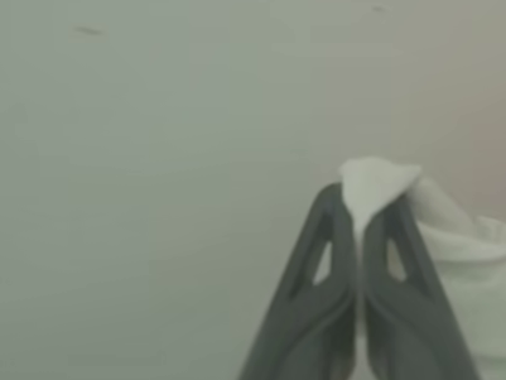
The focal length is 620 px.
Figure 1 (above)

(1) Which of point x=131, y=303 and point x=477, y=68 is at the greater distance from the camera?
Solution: My answer is point x=131, y=303.
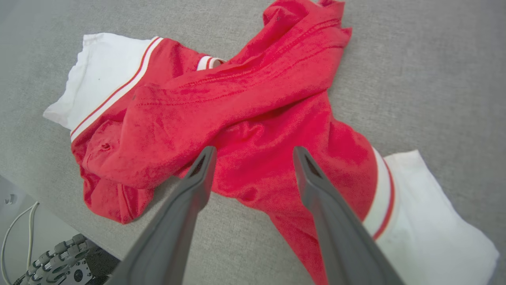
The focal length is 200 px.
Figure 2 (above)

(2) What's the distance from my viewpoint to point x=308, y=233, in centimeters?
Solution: It's 14.3cm away.
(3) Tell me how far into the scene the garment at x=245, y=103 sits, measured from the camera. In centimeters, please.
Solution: 15.7cm from the camera.
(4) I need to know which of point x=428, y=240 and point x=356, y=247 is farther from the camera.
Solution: Point x=428, y=240 is more distant.
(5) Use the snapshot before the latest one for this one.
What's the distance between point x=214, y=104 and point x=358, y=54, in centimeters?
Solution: Straight line: 6.7cm.
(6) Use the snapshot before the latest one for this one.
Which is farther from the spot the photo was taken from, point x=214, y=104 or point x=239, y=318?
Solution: Farther: point x=239, y=318
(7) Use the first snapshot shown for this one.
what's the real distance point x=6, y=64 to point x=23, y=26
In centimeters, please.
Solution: The distance is about 2.0cm.
